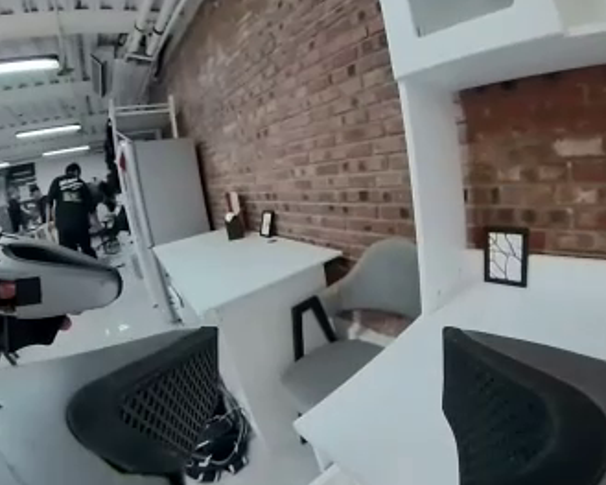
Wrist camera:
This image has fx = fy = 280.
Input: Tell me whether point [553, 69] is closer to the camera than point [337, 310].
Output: yep
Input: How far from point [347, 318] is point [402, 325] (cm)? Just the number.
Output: 29.8
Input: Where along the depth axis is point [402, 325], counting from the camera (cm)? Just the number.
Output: 107.4
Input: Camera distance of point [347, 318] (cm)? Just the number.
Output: 130.6
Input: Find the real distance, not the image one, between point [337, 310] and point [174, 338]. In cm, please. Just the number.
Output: 103.8
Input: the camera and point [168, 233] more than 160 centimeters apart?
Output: yep
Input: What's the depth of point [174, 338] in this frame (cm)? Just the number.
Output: 8.8
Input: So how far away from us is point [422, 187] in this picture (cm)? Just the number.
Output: 51.9
